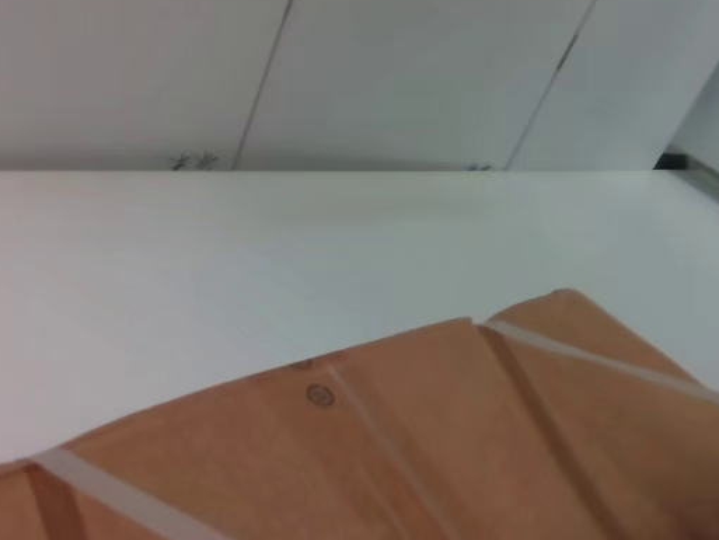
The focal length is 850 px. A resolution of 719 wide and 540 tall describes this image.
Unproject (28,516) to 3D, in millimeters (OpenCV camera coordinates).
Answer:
(-150, 112, 398)

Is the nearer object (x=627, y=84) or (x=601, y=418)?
(x=601, y=418)

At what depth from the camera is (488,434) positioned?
0.56m

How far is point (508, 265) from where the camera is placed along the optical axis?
82.9 cm

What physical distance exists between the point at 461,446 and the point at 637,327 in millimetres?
337

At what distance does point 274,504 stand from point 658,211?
2.771ft

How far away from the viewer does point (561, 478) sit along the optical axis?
1.789 ft

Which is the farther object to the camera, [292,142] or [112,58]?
[292,142]

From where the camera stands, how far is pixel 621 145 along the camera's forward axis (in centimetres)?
120.5

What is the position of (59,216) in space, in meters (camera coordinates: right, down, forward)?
(-0.221, -0.040, 0.640)

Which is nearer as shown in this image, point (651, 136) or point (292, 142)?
point (292, 142)

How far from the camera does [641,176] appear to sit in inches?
49.28

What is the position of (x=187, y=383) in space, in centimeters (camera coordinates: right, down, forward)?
(-10.5, 6.9, 52.9)

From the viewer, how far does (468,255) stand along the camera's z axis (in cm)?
81.9

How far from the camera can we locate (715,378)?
77.2cm

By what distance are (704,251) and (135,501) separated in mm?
843

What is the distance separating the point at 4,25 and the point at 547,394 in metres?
0.47

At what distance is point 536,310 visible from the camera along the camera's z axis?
2.440 feet

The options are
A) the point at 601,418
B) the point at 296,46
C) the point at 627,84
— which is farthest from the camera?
the point at 627,84

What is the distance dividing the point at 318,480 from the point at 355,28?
46.0 centimetres

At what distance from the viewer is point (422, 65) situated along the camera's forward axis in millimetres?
865

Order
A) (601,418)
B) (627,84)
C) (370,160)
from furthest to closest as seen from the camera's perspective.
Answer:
1. (627,84)
2. (370,160)
3. (601,418)

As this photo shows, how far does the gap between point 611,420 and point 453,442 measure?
14.9 cm
